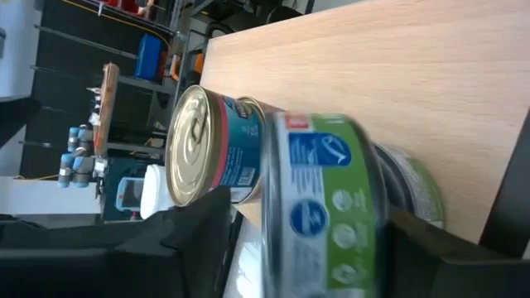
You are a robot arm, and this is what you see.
### Give the sideways, vertical and forward/back distances from the fingertips to the gold-lidded tin near (214, 135).
left 43 mm / up 6 mm / forward 63 mm

